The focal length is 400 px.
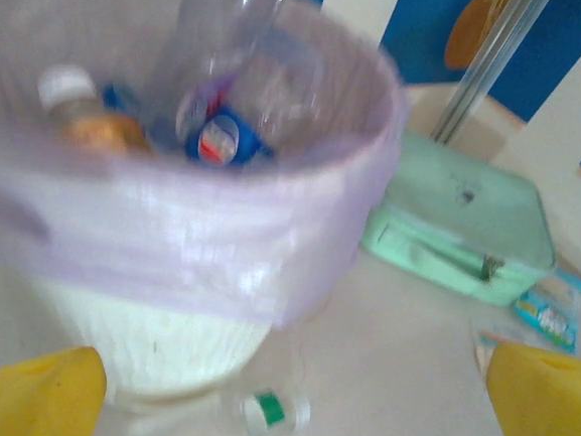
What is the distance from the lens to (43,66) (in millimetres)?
293

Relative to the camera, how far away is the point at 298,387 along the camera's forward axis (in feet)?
1.325

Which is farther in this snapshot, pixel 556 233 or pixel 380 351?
pixel 556 233

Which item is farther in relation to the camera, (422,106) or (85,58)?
(422,106)

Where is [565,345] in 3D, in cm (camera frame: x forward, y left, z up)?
(52.3, -36.6, -17.0)

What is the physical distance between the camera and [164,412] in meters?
0.355

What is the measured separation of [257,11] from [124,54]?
0.393 feet

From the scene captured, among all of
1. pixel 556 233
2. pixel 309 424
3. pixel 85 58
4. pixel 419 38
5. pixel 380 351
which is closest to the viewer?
pixel 85 58

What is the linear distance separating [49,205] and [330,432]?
348 millimetres

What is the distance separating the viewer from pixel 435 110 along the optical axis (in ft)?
2.576

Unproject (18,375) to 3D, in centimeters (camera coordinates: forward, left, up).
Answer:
(7.6, 5.3, -3.1)

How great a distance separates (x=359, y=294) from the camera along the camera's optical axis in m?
0.508

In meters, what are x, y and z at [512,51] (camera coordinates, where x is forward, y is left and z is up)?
(0.698, -0.393, 0.295)

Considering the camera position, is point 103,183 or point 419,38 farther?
point 419,38

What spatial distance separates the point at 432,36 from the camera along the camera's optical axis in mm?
628

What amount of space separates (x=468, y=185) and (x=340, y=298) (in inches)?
10.51

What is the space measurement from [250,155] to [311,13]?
13.6 centimetres

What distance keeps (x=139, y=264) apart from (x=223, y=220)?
0.132 feet

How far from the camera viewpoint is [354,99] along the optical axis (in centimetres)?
28.6

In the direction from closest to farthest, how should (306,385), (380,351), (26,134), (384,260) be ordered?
(26,134) < (306,385) < (380,351) < (384,260)

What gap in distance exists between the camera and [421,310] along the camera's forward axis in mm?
515

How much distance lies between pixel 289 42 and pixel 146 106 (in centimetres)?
12.8

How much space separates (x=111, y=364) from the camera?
269mm
